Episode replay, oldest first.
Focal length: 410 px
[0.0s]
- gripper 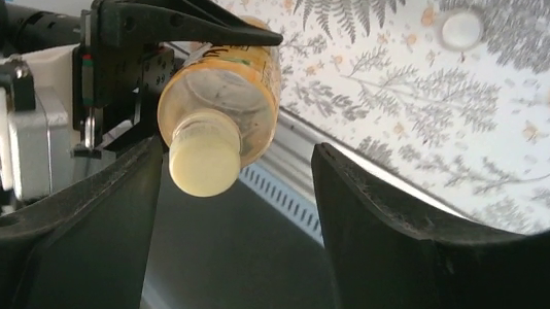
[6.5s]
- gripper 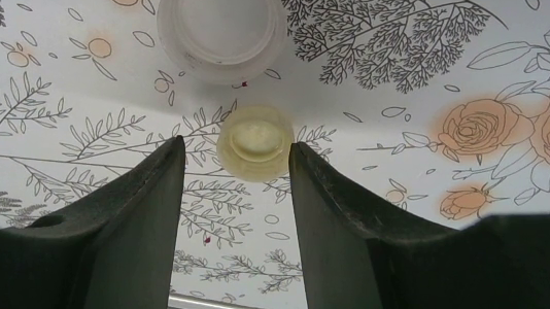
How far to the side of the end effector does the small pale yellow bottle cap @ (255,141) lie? Measured sideways from the fingers, the position of the small pale yellow bottle cap @ (255,141) is 0.3 inches to the right.
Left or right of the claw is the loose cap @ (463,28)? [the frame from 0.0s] To line up with the loose cap @ (463,28), the gripper must shift right.
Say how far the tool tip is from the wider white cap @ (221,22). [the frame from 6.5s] Measured at the fingertips, my distance to the wider white cap @ (221,22) is 1.8 inches.
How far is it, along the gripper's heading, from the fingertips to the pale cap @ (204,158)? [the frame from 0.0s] Moving straight along its axis, the tool tip reaches the level of the pale cap @ (204,158) after 0.2 inches.
